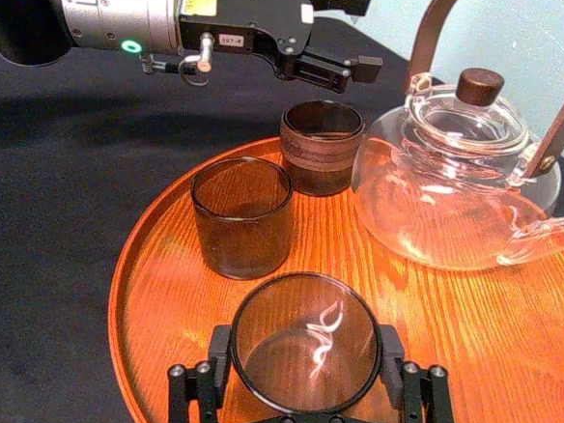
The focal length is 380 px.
- The spot at pixel (533, 95) or the tray at (481, 314): which one is farther away from the camera? Return JSON.
- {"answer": "spot at pixel (533, 95)"}
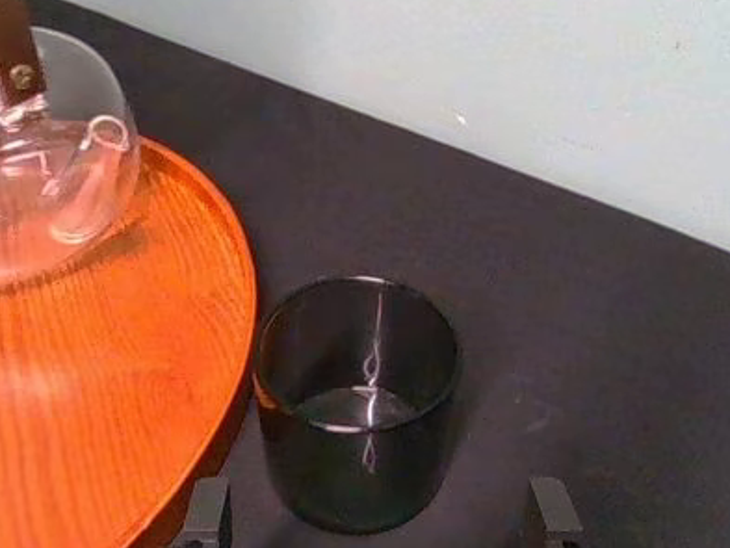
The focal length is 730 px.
- The round wooden tray at (34, 383) or the spot at pixel (314, 136): which one is farther away from the camera? Return JSON.
- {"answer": "spot at pixel (314, 136)"}
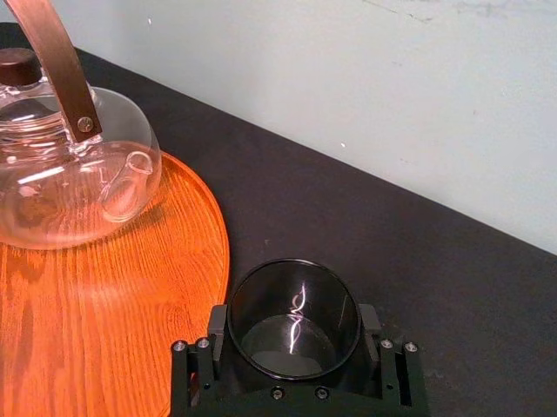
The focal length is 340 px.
- The spot at pixel (385, 242) or the spot at pixel (467, 308): which one is farther away from the camera? Return JSON.
- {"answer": "spot at pixel (385, 242)"}
